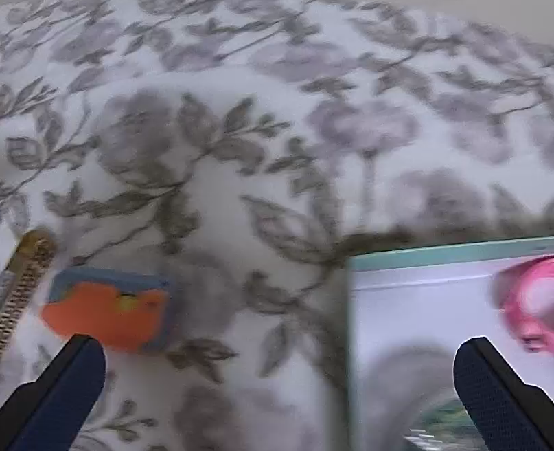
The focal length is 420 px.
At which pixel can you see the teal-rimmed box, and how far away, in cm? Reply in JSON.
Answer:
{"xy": [351, 348], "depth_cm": 18.3}

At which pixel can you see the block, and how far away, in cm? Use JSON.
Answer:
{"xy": [110, 309], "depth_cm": 19.5}

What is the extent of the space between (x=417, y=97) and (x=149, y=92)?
192mm

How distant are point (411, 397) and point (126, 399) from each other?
140 millimetres

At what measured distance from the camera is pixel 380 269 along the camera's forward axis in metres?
0.20

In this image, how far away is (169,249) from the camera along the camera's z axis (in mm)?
231

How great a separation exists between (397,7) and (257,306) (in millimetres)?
285

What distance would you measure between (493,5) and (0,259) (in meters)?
0.44

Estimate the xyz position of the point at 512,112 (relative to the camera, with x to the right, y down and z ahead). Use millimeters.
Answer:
(169, -80, 262)

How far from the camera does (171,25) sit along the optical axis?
0.34 metres

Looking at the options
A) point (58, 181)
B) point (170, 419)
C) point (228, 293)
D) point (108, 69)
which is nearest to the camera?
point (170, 419)

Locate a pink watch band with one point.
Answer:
(552, 304)

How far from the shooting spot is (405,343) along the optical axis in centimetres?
19.4

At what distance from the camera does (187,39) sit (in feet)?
1.06

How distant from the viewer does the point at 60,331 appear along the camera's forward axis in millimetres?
193

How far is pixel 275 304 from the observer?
0.21 meters

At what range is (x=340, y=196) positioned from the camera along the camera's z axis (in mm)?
239

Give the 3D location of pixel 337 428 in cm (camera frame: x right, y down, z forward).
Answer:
(2.8, 9.4, 17.9)

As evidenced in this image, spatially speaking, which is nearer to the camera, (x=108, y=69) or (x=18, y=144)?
(x=18, y=144)

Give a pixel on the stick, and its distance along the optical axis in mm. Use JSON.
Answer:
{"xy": [14, 293], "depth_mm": 206}

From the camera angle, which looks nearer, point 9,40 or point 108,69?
point 108,69
